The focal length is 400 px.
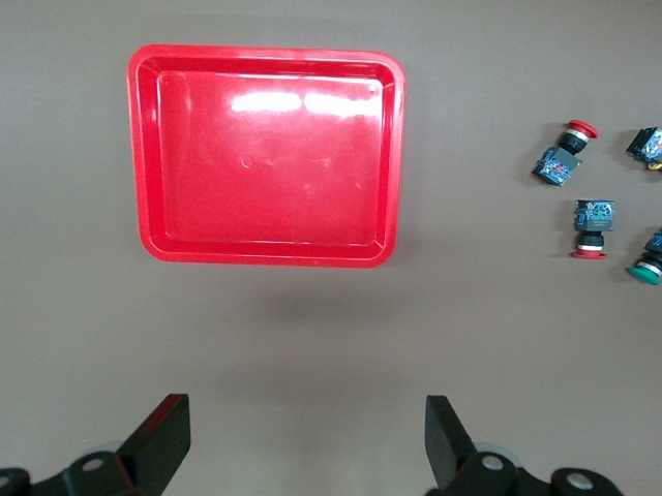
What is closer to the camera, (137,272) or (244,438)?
(137,272)

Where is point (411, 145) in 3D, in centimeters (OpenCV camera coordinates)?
(10.0, -13.9, 51.9)

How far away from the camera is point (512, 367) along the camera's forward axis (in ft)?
1.945

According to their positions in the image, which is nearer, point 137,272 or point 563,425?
point 137,272

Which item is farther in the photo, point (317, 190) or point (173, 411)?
point (317, 190)

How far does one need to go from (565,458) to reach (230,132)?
70.4 cm

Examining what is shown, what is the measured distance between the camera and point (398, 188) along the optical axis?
50.8 cm

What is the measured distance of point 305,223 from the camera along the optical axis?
1.783ft

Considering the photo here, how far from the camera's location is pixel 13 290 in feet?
1.851

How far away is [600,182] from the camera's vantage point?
20.97 inches

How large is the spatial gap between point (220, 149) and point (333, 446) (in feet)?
1.556

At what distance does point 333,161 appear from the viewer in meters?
0.524

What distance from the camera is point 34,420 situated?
61.2 cm

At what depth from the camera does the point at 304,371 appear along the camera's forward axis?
59.4cm

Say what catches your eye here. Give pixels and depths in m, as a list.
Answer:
- red buttons (567,155): 0.495 m
- red tray (268,52): 0.463 m

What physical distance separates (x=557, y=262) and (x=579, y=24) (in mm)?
303

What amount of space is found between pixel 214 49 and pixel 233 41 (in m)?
0.037

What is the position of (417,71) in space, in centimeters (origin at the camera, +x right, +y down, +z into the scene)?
(10.4, -22.6, 49.8)
